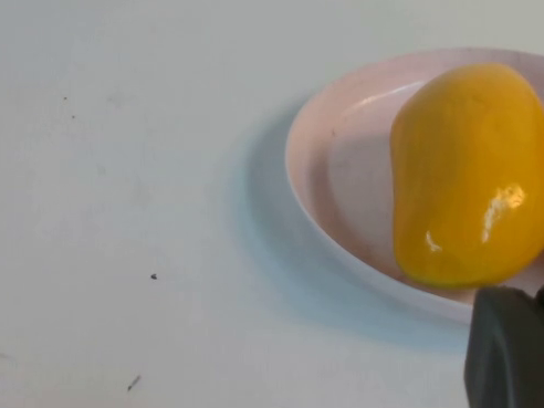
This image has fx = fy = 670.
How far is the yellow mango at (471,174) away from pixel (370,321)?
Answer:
7 centimeters
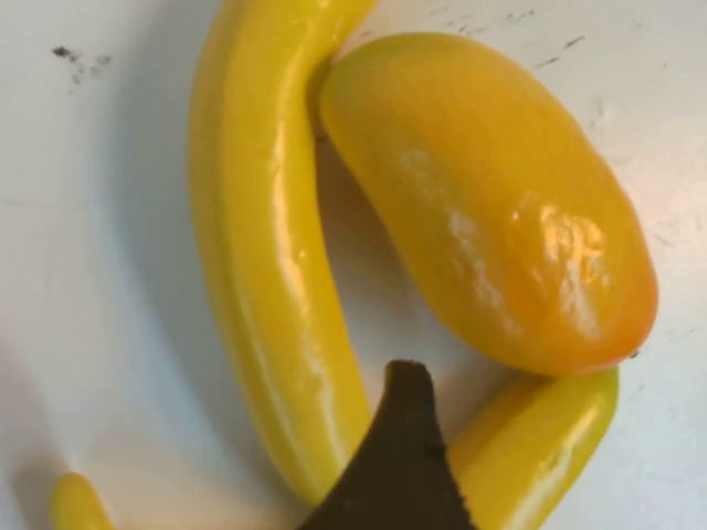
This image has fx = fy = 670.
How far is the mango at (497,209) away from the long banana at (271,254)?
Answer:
6 centimeters
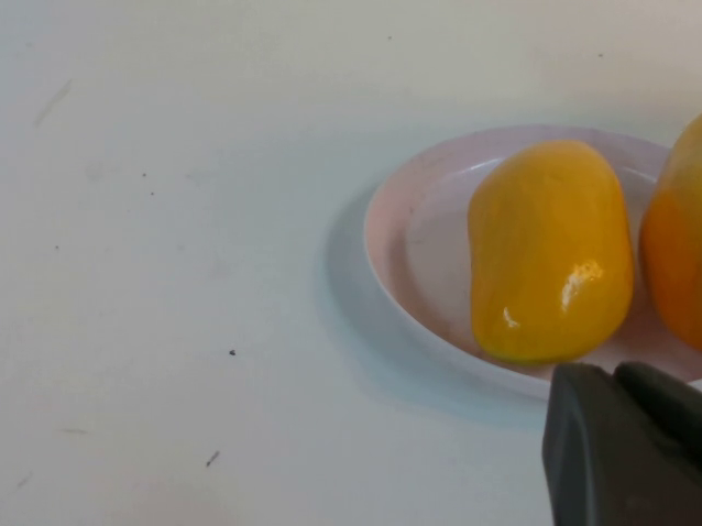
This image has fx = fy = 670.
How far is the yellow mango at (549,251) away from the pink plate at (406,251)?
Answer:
10 centimeters
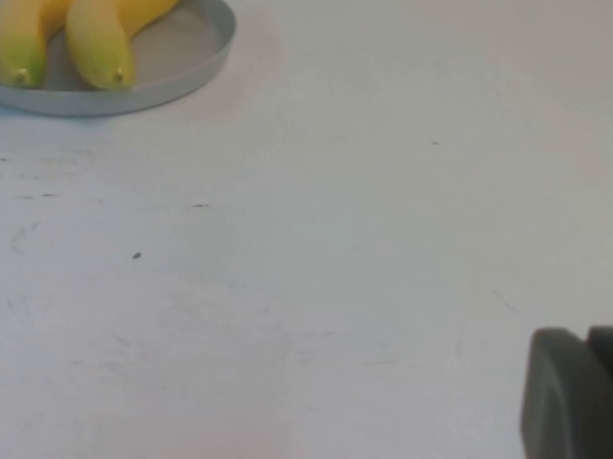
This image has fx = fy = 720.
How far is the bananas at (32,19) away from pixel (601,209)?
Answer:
34 centimeters
